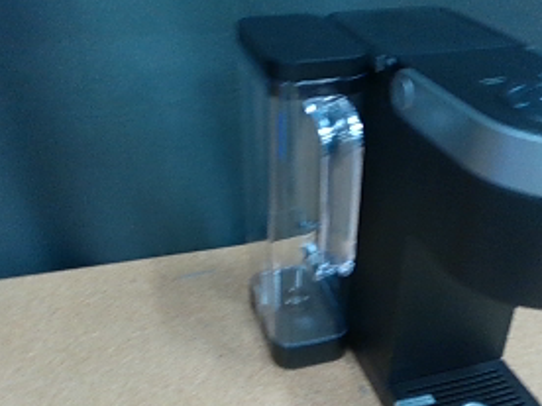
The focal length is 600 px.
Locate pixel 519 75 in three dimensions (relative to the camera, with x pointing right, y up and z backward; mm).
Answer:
(162, 83, -390)

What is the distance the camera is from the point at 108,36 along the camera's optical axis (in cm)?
59.9

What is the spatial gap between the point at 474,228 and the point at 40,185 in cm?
47.9

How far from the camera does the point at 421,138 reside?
0.394 m

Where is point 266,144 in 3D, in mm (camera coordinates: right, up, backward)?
(-4, 45, -464)

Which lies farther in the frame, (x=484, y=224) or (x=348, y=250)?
(x=348, y=250)

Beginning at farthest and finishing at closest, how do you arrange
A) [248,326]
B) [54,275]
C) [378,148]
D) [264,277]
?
1. [54,275]
2. [248,326]
3. [264,277]
4. [378,148]

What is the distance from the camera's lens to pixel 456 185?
1.191 feet

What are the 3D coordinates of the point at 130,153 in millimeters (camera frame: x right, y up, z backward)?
(-153, 53, -664)

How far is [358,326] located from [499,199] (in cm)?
25.6

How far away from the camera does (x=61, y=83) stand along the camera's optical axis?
0.612 m

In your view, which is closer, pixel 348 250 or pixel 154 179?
pixel 348 250

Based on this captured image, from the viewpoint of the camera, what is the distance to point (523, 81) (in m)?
0.380

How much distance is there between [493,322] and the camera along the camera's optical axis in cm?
51.5

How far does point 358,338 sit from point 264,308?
9.5 centimetres

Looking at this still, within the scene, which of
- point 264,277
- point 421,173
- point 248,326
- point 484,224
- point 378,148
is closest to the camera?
point 484,224

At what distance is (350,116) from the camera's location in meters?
0.416

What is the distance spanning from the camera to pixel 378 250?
1.602 ft

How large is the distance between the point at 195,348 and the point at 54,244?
0.221 m

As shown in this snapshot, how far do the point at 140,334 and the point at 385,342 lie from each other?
257 mm

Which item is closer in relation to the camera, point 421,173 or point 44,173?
point 421,173

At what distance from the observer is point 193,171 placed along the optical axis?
27.23 inches

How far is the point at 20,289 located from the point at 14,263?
1.50 inches
